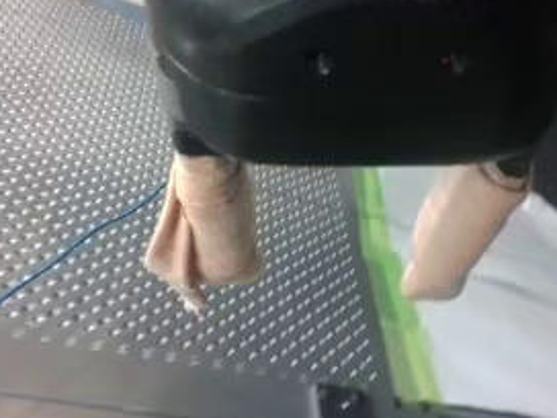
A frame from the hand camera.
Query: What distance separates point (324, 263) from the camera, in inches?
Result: approx. 27 in
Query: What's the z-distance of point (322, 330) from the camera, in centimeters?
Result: approx. 61 cm
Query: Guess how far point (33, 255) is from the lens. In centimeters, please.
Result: approx. 56 cm
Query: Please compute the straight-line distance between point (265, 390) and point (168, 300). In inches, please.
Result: approx. 5 in
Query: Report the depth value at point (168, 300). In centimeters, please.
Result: approx. 57 cm
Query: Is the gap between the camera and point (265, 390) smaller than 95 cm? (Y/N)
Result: Y
